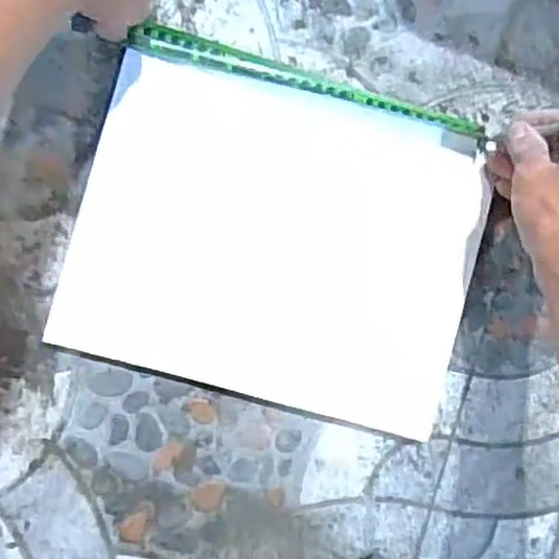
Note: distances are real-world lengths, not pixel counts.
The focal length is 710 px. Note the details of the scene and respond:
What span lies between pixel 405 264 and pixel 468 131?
0.115 m

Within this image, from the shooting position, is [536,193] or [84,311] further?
[84,311]

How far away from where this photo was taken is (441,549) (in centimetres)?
56.8

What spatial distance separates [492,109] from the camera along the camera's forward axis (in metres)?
0.579

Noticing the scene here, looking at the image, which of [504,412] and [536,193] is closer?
[536,193]

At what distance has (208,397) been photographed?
54.4cm

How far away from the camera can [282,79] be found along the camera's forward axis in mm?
541

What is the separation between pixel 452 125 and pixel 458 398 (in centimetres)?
21.6

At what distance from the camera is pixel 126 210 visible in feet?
1.752

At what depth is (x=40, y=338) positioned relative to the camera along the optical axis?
524 millimetres

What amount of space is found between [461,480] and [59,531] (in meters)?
0.314

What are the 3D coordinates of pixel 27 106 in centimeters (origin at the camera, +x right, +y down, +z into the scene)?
(-18.3, -12.6, 52.4)

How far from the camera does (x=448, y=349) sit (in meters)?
0.564

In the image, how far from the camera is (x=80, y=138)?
0.534m

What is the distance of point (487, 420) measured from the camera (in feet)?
1.878

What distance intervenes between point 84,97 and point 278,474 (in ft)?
1.050

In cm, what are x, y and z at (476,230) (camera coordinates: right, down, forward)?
(15.6, -3.9, 56.4)

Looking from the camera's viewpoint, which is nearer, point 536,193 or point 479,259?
point 536,193

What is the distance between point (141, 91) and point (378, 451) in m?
0.328

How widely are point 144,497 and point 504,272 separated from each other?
331mm

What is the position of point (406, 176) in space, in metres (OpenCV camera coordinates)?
(0.100, -0.081, 0.560)
